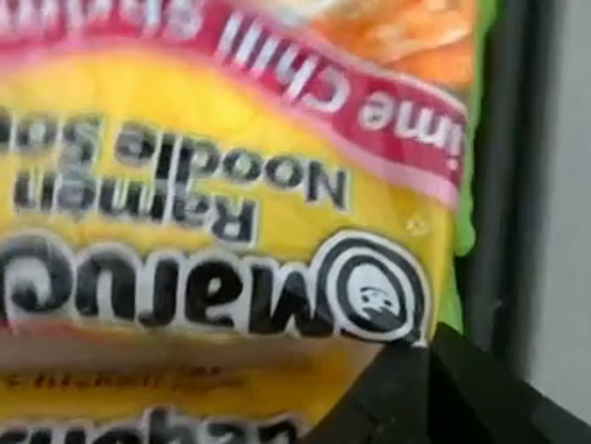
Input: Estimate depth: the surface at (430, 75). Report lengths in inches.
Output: I'd say 4.1 inches.
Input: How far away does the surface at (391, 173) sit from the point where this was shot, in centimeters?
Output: The depth is 9.9 centimeters.
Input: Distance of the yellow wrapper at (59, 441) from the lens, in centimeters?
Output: About 9.6 centimeters.
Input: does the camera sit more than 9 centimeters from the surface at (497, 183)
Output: Yes.
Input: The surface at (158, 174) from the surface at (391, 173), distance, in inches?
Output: 1.5 inches
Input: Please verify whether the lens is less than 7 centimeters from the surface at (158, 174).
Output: No.
